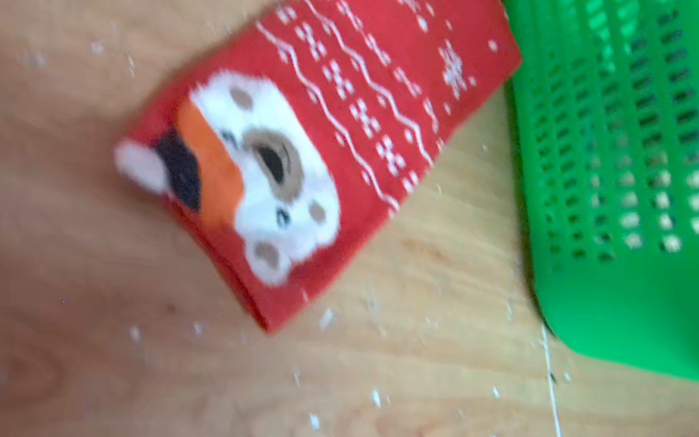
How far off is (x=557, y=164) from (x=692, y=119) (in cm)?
5.4

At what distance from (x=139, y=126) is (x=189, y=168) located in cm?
2.0

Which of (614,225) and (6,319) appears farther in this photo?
(614,225)

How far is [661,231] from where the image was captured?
0.185 meters

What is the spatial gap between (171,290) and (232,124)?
0.167 feet

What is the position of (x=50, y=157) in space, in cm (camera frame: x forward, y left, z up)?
(12.6, 8.1, 1.5)

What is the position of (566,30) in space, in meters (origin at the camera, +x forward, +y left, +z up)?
(0.234, -0.095, 0.078)

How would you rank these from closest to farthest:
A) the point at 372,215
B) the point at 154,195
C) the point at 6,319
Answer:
the point at 6,319, the point at 154,195, the point at 372,215

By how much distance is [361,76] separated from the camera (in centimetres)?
19.4

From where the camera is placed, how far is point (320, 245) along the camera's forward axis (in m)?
0.167

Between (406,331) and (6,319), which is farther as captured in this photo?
(406,331)

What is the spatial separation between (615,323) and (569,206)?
4.8cm

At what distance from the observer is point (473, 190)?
235 mm

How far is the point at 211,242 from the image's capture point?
0.138 m

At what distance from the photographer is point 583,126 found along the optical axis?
21.9 centimetres

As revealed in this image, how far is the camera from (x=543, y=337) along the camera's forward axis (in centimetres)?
24.2

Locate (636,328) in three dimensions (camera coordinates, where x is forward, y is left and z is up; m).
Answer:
(0.196, -0.107, -0.039)

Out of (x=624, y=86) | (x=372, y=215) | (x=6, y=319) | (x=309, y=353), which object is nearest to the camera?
(x=6, y=319)

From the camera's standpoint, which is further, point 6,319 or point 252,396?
point 252,396

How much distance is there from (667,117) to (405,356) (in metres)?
0.123

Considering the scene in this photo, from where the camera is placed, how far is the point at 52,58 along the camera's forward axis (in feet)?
0.434

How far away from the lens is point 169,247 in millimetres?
140

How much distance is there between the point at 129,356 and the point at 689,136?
19.4cm
